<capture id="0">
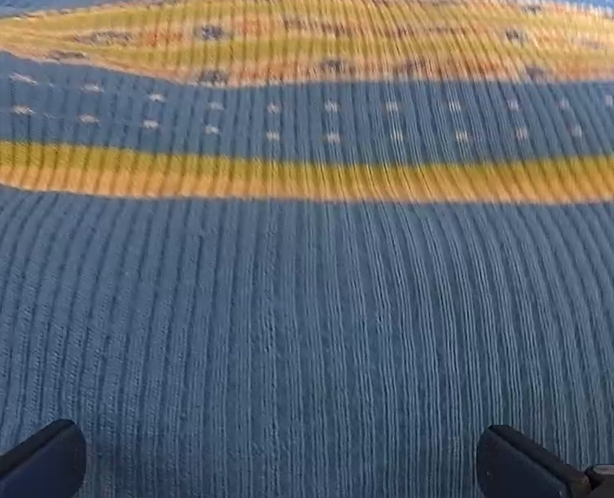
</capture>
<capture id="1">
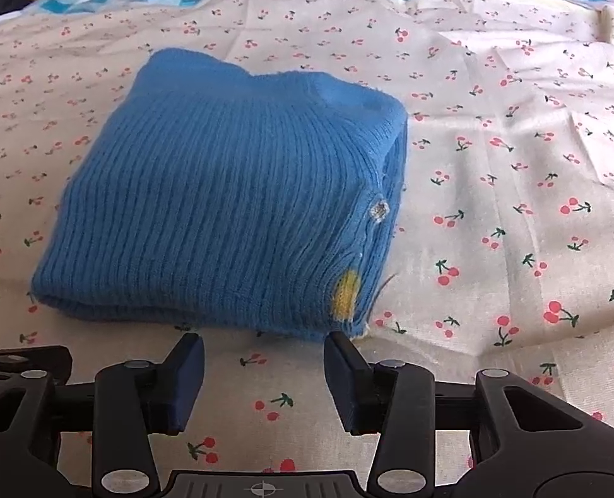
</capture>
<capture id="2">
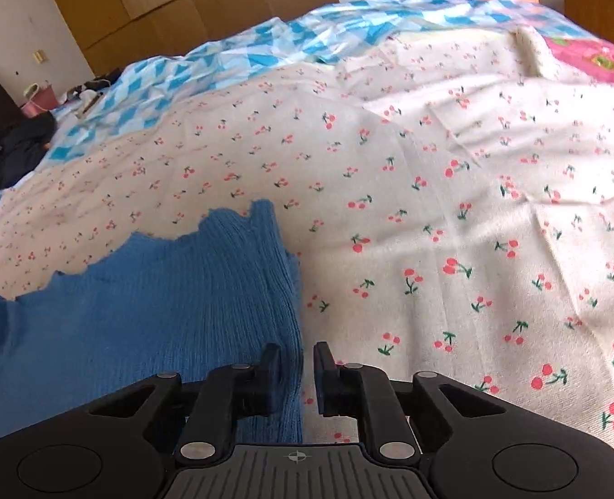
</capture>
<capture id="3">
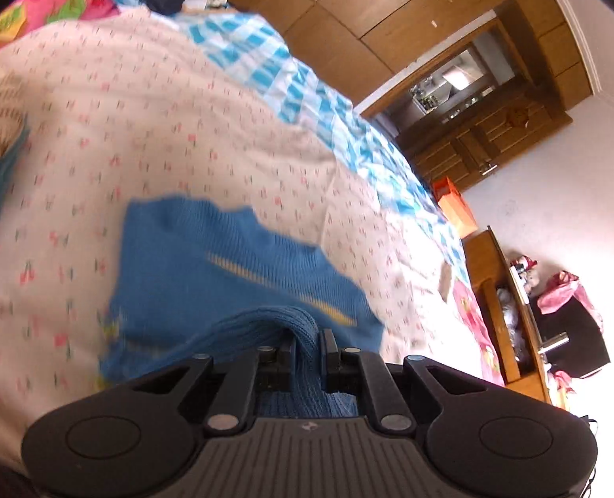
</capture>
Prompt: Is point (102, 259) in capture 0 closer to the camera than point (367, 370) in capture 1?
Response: no

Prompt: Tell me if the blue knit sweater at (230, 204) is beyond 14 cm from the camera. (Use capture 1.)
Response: yes

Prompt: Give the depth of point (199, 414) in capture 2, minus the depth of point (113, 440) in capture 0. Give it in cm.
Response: -8.2 cm

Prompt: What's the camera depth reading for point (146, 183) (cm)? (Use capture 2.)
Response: ~35.3 cm

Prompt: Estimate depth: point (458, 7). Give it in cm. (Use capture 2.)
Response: ~56.5 cm

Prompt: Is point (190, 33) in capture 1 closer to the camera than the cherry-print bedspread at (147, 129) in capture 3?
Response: no

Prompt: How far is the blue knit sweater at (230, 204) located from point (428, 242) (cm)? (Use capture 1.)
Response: ~11.4 cm

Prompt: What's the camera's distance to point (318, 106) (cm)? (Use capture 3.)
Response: ~77.8 cm

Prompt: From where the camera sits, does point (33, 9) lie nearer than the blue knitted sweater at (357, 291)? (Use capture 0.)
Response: no

